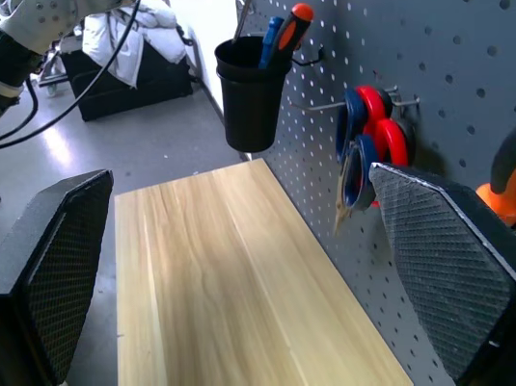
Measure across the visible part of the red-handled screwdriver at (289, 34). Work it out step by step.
Actual span ~ 5.9 cm
Edges: (274, 62), (307, 4)
Span in the image = sqrt((307 - 274)**2 + (62 - 4)**2) = 67 px
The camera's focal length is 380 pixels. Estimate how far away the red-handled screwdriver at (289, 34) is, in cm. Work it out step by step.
Distance from the camera = focal length * actual span / span in the image = 380 * 5.9 / 67 = 33.5 cm
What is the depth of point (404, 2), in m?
0.27
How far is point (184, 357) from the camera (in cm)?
42.0
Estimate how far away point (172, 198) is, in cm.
67.0
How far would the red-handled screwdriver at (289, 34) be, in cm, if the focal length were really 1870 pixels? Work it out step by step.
Distance from the camera = focal length * actual span / span in the image = 1870 * 5.9 / 67 = 164.7 cm
